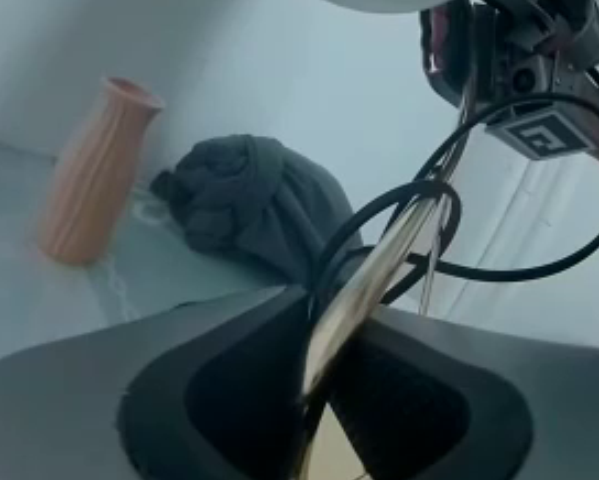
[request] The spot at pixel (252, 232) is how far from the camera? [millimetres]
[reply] 316
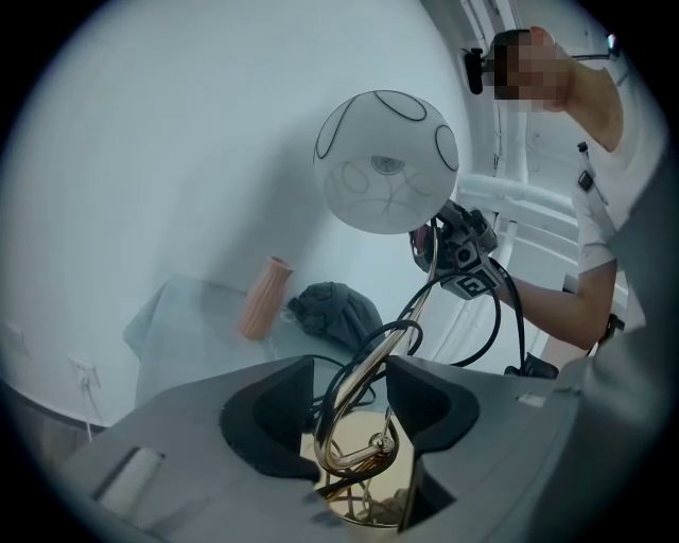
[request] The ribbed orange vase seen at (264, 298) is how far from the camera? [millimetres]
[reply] 206
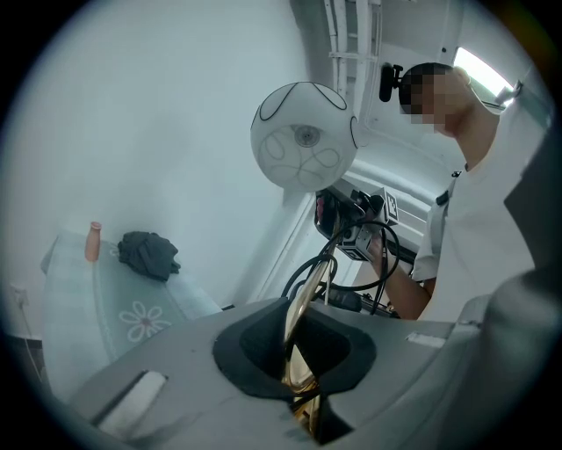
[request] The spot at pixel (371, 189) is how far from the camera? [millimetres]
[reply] 1077
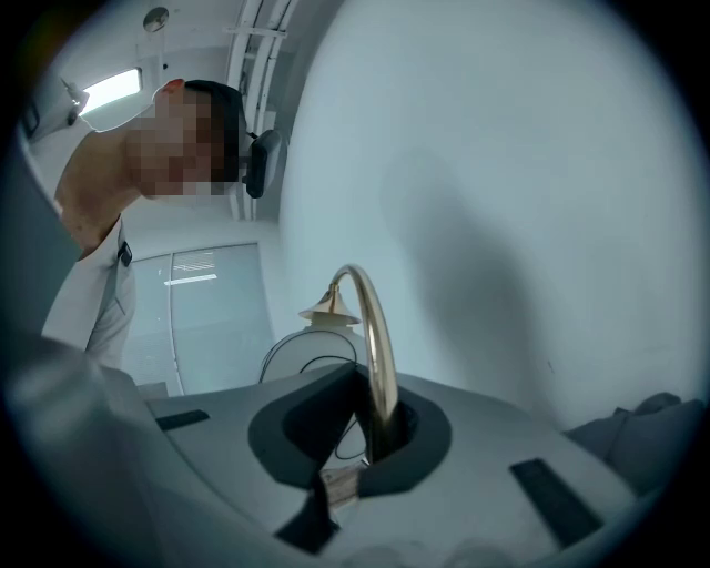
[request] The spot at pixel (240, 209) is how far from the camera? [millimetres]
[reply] 1661
